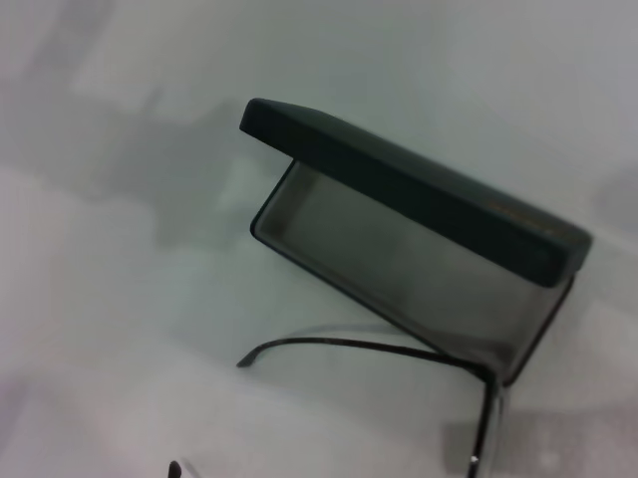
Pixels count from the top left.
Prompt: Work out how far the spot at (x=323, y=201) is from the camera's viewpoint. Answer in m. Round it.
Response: 0.36 meters

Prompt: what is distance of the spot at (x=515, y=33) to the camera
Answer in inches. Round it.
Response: 14 inches

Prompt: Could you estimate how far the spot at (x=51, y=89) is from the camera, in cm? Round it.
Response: 46 centimeters

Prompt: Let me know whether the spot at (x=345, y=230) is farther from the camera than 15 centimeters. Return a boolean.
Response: True

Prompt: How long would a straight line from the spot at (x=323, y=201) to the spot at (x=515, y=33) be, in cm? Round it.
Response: 15 centimeters

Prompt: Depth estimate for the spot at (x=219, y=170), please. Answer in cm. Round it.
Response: 39 centimeters

